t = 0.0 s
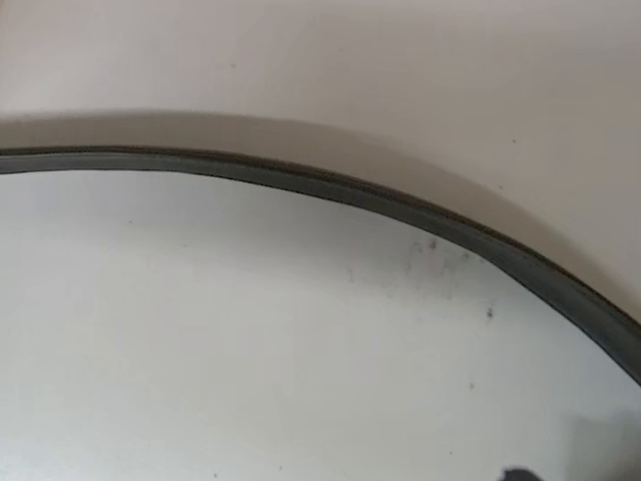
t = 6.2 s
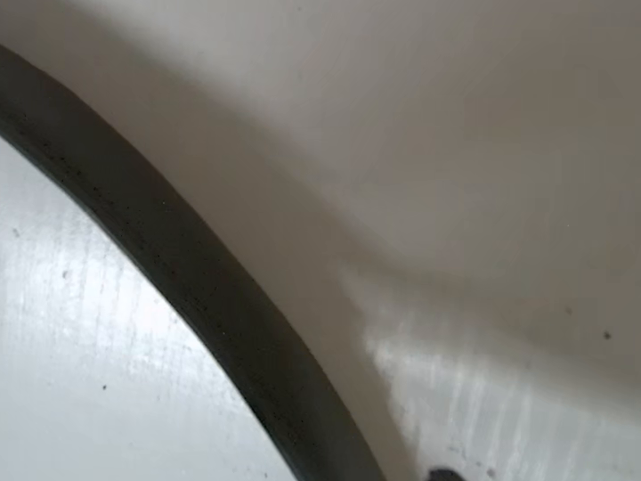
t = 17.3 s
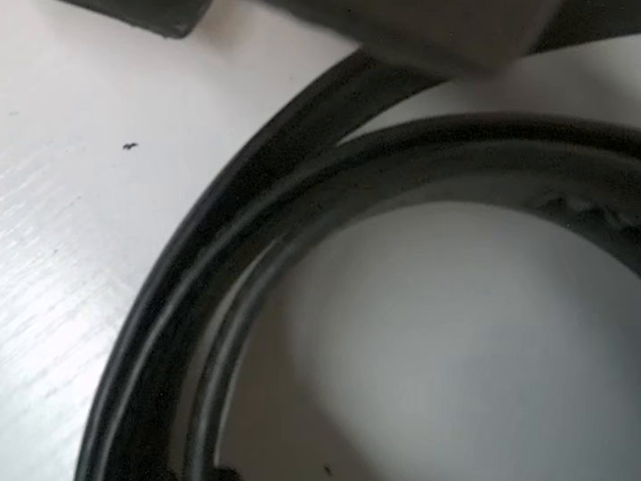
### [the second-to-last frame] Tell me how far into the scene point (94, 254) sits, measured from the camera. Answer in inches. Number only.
5.7

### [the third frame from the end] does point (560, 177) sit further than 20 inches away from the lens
No.

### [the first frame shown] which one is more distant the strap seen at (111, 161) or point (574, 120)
point (574, 120)

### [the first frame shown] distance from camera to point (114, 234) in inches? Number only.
9.2

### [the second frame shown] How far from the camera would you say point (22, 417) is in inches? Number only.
6.3

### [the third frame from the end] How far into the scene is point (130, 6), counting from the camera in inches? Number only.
9.5

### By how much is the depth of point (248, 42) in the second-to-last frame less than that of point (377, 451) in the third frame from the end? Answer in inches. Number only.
4.5

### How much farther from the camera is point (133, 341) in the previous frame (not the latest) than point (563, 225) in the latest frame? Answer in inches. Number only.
0.9

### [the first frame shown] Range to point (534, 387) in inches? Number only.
10.0

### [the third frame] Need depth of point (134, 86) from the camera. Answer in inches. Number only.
5.5

